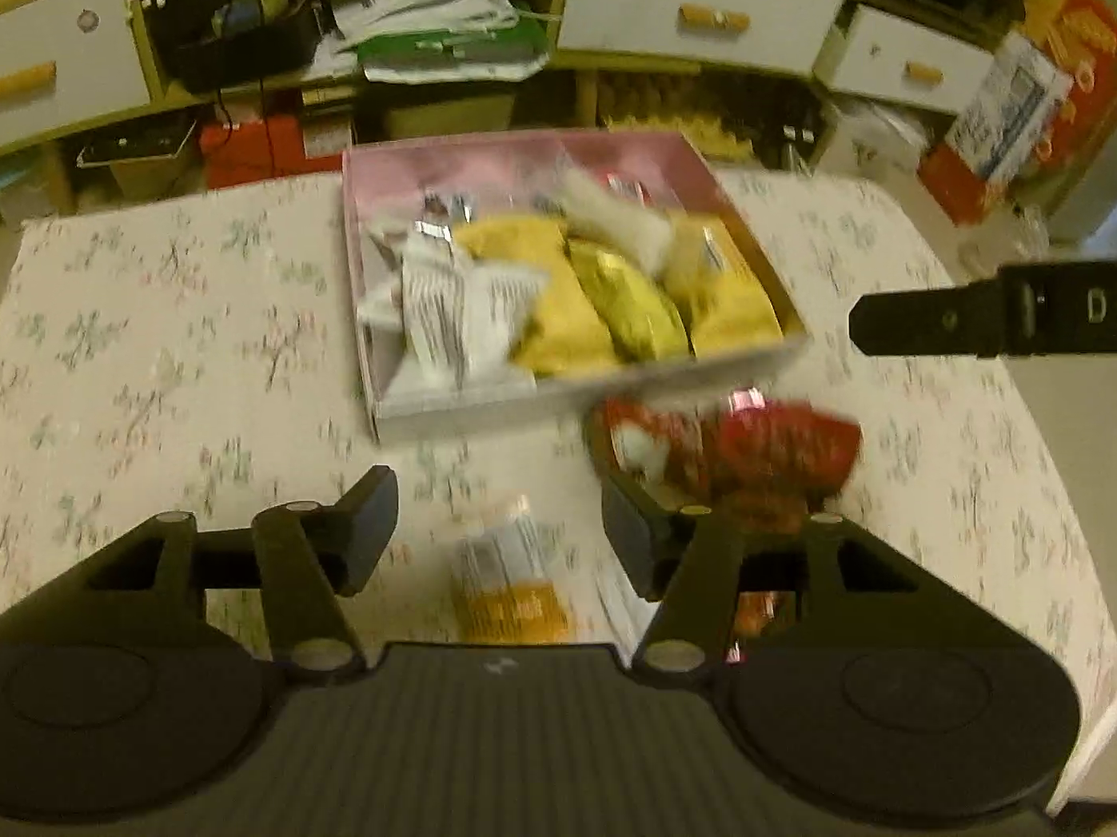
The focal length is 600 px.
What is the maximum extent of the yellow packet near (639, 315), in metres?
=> 0.070 metres
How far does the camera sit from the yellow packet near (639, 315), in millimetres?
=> 293 millimetres
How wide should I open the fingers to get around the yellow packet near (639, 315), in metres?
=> 0.032 metres
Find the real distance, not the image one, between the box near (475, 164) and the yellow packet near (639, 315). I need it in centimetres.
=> 17.7 centimetres
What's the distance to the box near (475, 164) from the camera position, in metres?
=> 0.401 metres
